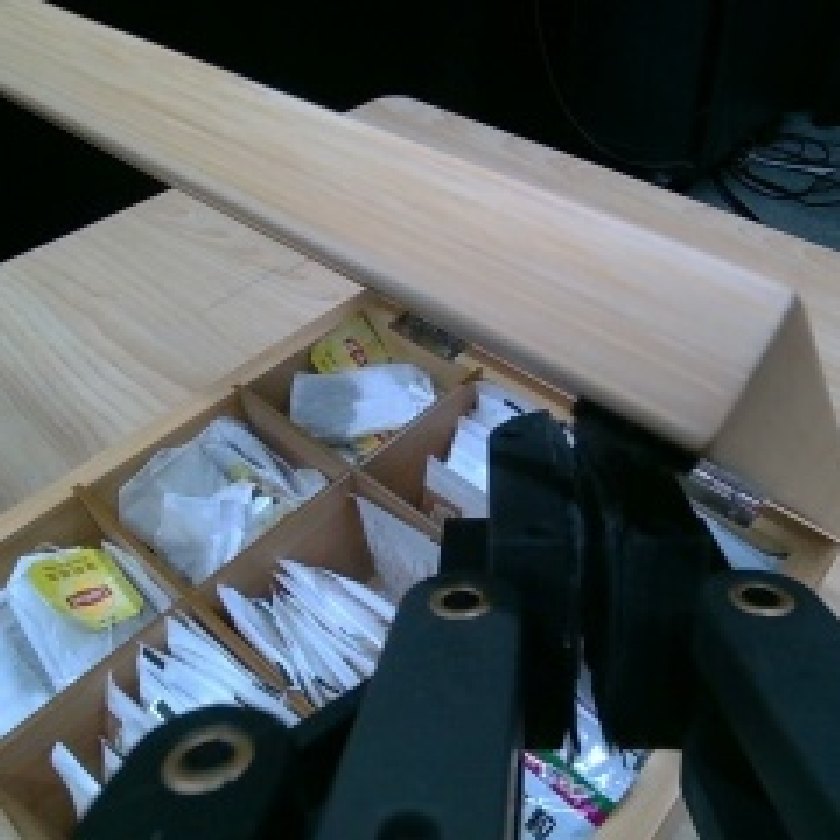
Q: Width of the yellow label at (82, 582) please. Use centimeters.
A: 2
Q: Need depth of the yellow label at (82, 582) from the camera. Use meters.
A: 0.25
